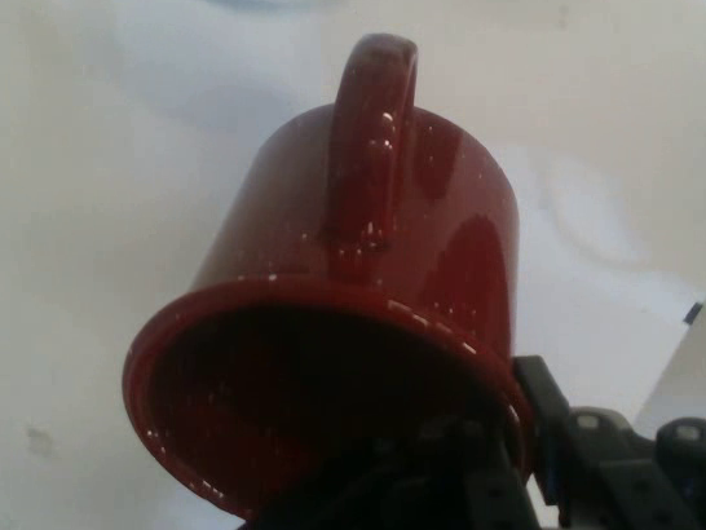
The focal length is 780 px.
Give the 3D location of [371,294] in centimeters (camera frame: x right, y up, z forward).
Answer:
(0.3, -0.5, 13.2)

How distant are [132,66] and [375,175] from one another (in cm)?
29.1

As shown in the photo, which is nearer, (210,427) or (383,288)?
(383,288)

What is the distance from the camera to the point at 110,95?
1.306 ft

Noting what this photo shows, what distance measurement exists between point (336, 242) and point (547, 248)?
0.917 ft

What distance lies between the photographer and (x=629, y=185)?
1.267 feet

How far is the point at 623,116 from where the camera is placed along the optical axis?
37.5 centimetres

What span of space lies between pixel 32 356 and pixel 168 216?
0.378 ft

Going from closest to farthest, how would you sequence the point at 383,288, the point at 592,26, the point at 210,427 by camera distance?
the point at 383,288, the point at 210,427, the point at 592,26

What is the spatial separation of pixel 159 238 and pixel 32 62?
10.6 cm

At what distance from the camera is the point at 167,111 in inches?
15.82

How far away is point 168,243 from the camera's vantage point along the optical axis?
427 mm

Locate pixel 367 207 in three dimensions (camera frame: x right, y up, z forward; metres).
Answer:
(0.003, 0.010, 0.139)

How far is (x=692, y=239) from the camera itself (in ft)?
1.289

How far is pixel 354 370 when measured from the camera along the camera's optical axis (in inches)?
8.56

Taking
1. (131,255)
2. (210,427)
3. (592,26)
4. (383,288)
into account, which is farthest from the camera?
(131,255)

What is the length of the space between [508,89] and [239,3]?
0.135m

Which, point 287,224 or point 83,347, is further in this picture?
point 83,347

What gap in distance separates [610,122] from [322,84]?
0.141 meters

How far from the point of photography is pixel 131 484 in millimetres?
470

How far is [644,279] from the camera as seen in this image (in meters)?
0.401

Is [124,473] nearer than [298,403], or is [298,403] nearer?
[298,403]

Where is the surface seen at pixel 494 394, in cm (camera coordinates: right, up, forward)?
(2.6, -2.4, 14.6)
